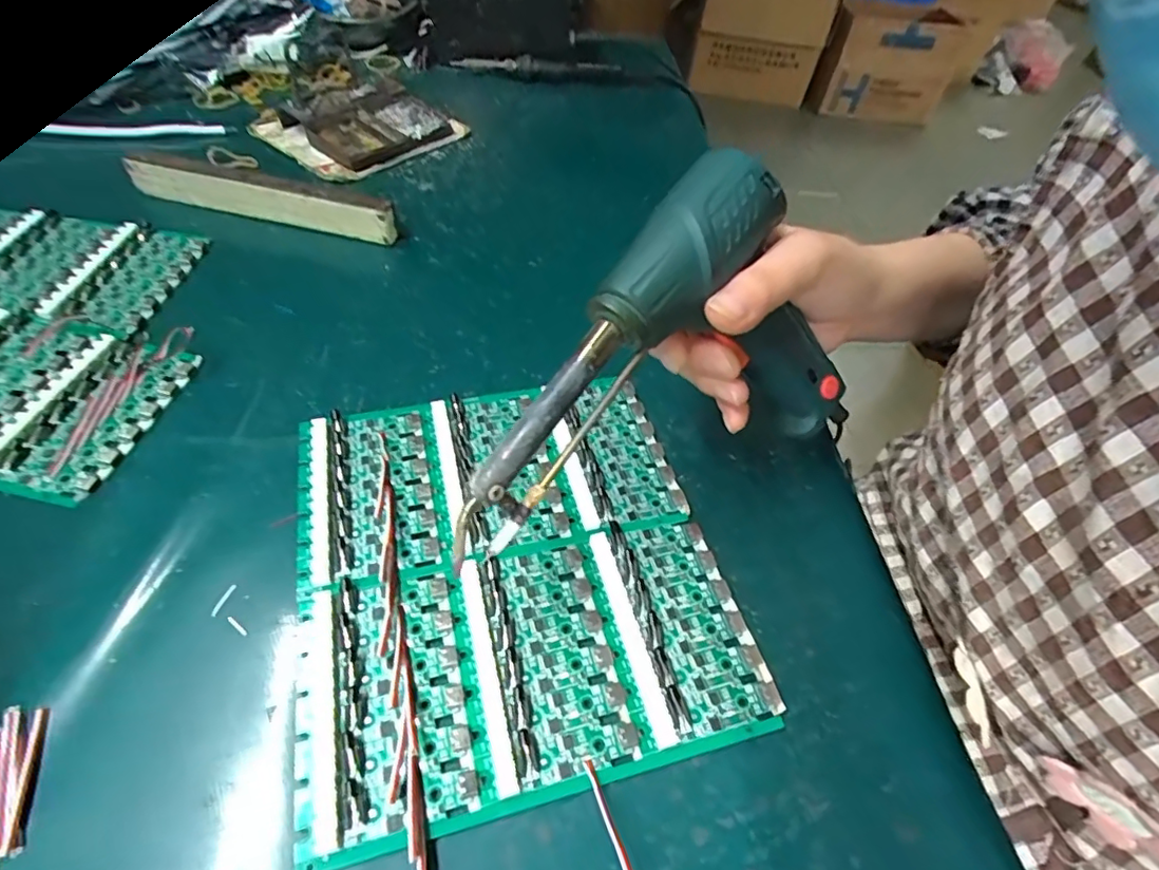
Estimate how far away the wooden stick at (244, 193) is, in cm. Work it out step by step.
Endpoints: (122, 167), (397, 223)
True size ≈ 21.3 cm
Size in pixels = √((397 − 122)² + (223 − 167)²) = 281 px
Focal length ≈ 590 px
Depth = focal length × true size / size in pixels = 590 × 21.3 / 281 = 44.7 cm
